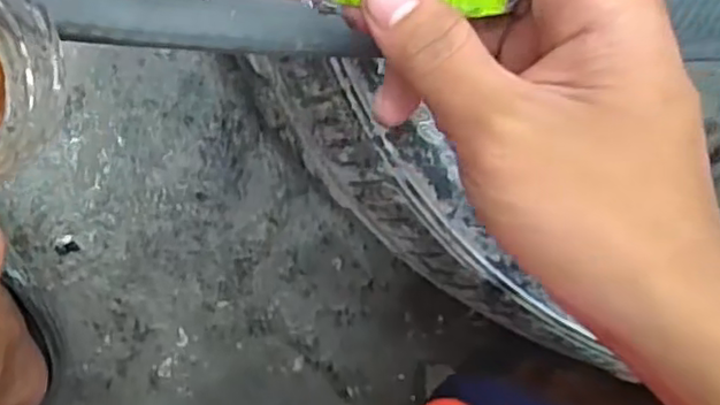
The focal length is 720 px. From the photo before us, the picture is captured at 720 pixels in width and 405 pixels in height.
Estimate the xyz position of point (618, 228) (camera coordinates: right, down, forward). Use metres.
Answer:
(0.063, 0.005, 0.198)

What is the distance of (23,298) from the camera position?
50.3 centimetres

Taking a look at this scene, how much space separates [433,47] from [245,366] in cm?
46.6

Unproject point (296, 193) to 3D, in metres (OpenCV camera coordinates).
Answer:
(-0.057, -0.008, 0.607)

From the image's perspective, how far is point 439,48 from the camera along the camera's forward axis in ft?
0.676

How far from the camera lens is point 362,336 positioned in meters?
0.648

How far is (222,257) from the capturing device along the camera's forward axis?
0.597 metres

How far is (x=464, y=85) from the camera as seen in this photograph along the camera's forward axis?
20.2 centimetres

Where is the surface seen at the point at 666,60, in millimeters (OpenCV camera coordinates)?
(79, -39, 203)

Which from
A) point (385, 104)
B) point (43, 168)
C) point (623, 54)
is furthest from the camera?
point (43, 168)

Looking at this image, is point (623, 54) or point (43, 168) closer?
point (623, 54)

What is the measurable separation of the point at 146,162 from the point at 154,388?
0.613 ft

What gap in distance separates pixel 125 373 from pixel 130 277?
0.258 feet

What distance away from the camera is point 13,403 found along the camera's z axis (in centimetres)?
48.9

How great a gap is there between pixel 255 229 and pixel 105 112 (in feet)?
0.520

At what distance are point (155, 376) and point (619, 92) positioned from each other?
49.2 centimetres

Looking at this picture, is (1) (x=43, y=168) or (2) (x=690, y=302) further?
(1) (x=43, y=168)

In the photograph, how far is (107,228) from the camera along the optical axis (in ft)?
1.852

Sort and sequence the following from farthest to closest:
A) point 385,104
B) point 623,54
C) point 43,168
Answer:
point 43,168 > point 385,104 > point 623,54

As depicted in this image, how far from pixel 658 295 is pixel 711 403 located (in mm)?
40

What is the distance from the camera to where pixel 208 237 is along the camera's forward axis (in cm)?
59.1

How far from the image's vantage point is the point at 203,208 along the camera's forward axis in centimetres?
58.6
